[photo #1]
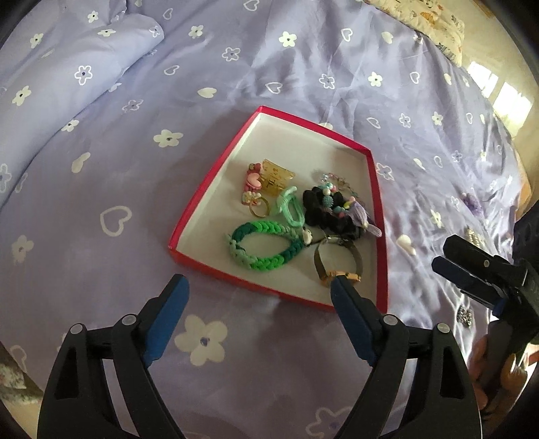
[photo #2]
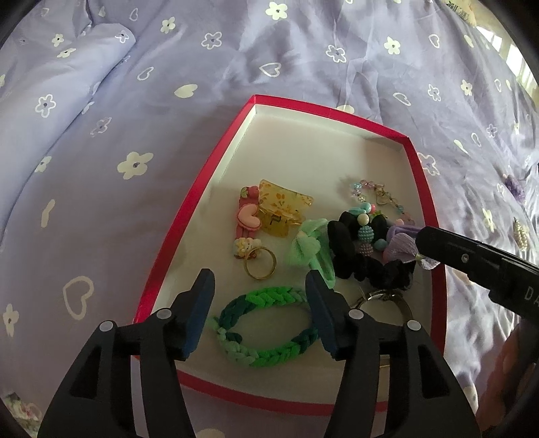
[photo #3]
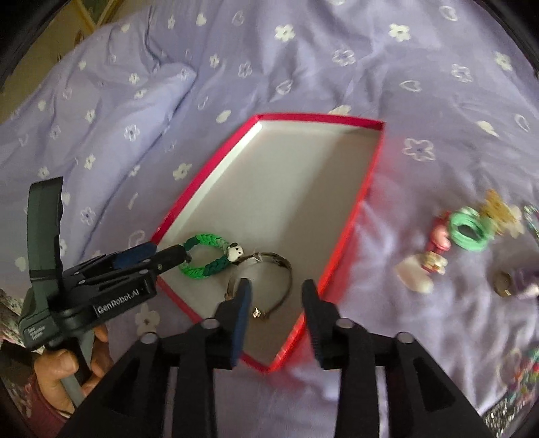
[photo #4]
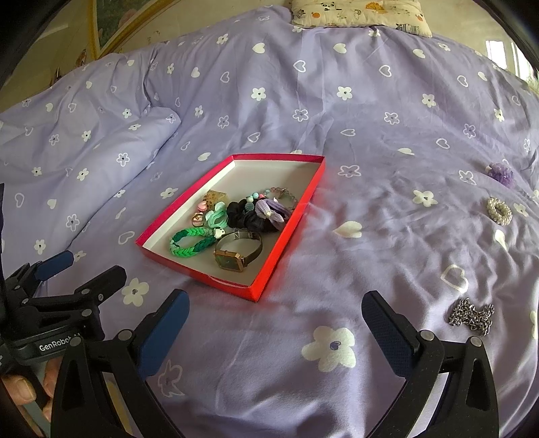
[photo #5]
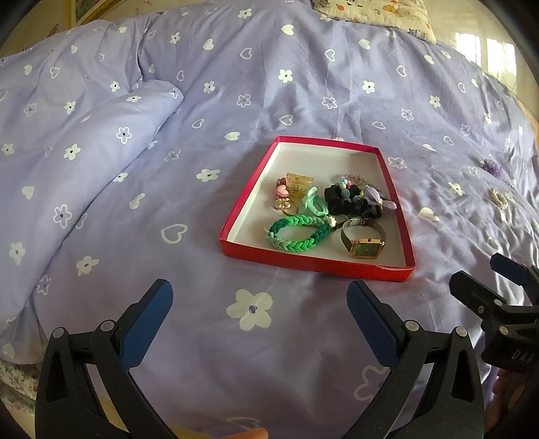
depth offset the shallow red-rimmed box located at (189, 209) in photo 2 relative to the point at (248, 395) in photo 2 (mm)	58
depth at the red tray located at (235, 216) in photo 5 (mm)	254
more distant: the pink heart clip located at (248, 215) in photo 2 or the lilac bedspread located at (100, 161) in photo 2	lilac bedspread
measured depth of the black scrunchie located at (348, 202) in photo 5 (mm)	256
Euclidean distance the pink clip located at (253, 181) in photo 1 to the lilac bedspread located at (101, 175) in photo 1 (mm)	195
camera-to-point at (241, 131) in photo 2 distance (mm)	211
